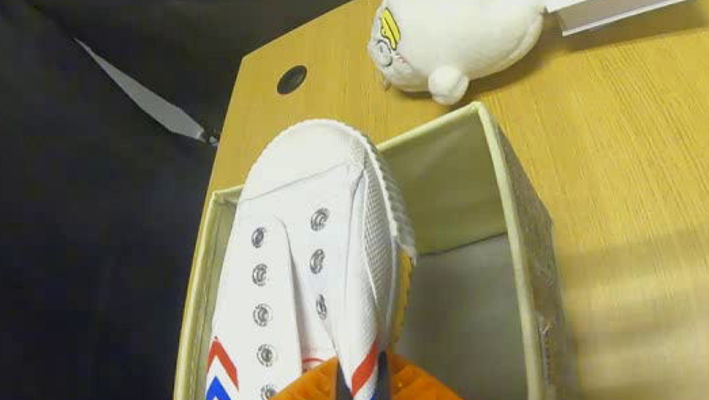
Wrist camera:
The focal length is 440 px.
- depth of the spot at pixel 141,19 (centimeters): 79.0
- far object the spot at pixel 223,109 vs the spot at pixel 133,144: spot at pixel 223,109
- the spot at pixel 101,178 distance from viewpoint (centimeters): 82.5
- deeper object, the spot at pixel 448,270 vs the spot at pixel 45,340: spot at pixel 45,340
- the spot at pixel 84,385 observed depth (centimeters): 67.2
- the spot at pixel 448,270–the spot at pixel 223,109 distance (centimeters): 90.6
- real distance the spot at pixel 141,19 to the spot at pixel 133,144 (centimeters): 31.7
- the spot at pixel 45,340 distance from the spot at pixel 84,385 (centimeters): 12.7
